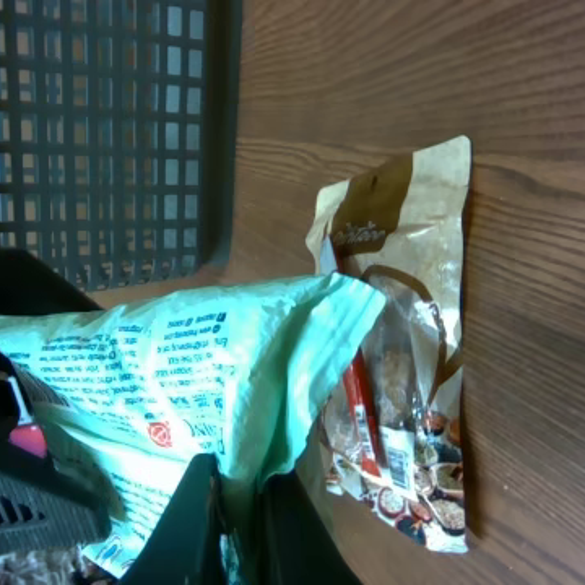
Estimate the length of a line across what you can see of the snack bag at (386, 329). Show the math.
Real span ≈ 22.1 cm
Edges: (384, 520), (388, 162)
Apparent span = √((388 - 384)² + (520 - 162)²) = 358 px
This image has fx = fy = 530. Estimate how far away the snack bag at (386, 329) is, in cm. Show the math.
Depth = focal length · real span / apparent span = 530 · 22.1 / 358 = 32.7 cm
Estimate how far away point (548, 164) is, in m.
0.235
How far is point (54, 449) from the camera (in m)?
0.134
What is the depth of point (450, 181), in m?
0.282
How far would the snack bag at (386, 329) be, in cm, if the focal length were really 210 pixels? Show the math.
Depth = focal length · real span / apparent span = 210 · 22.1 / 358 = 13.0 cm
